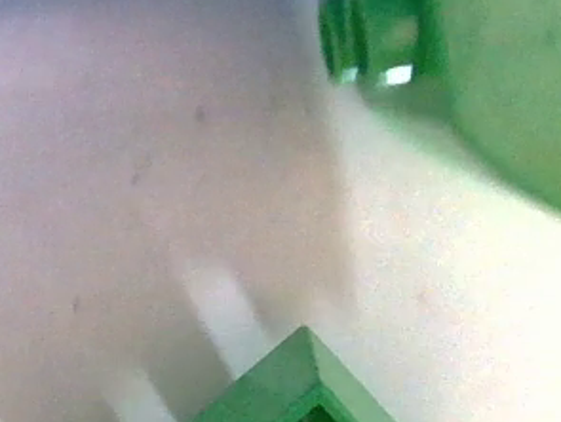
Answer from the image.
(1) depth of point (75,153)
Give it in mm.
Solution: 87 millimeters
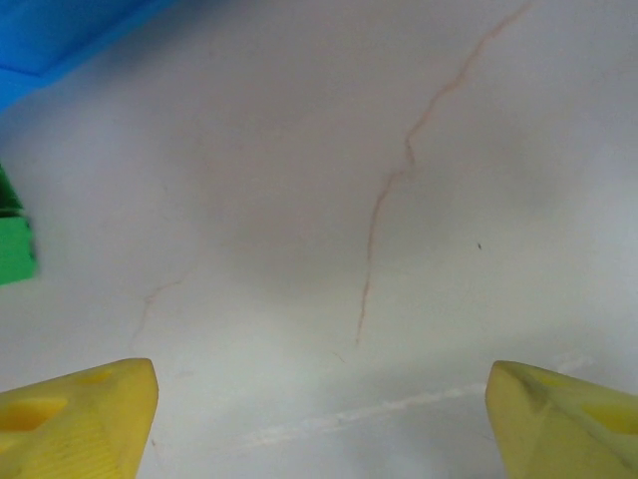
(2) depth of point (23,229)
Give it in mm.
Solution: 194 millimeters
